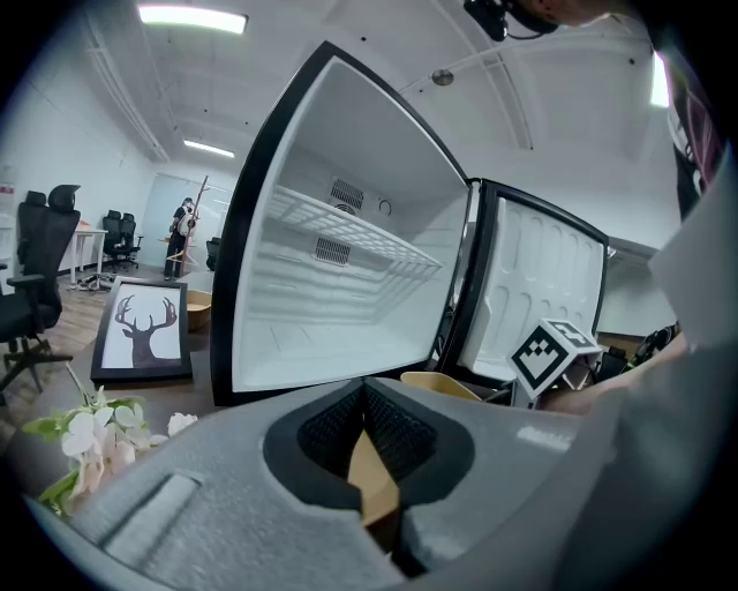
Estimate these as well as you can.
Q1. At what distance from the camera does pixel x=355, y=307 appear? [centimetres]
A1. 49.1 centimetres

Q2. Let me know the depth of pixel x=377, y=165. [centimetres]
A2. 34.2 centimetres

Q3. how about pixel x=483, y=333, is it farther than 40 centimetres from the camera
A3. nope

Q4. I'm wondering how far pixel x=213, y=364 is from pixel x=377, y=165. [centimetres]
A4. 45.1 centimetres

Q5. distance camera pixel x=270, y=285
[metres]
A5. 0.340 metres

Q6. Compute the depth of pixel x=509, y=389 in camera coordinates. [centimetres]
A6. 15.6 centimetres

